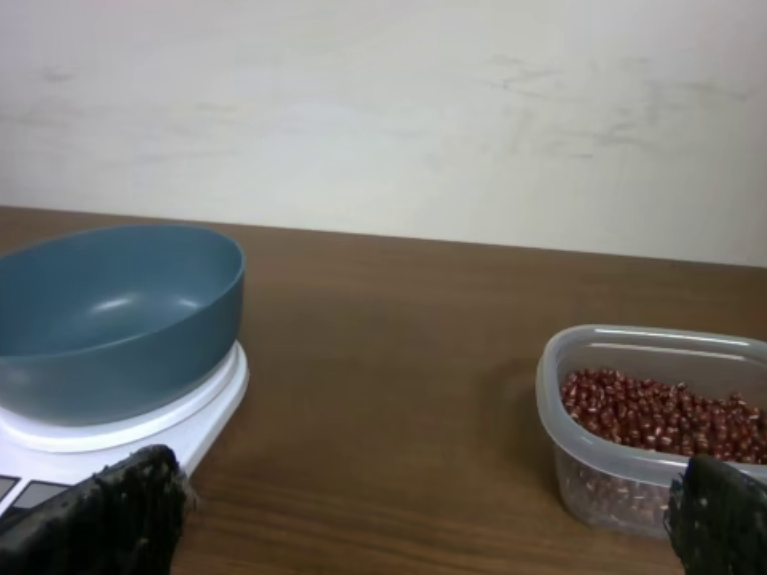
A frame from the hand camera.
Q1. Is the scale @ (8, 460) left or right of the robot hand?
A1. left

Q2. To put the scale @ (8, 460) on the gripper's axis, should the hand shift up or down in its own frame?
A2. down

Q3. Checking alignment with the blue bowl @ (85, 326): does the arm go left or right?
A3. left

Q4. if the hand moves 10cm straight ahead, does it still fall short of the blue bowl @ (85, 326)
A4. yes

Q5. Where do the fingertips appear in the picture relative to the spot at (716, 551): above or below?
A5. above

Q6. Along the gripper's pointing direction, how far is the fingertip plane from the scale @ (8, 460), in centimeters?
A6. 15.0

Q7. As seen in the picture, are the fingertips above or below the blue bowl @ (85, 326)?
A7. below

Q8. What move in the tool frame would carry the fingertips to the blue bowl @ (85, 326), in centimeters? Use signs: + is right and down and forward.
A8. (-25.3, 10.9, 25.1)

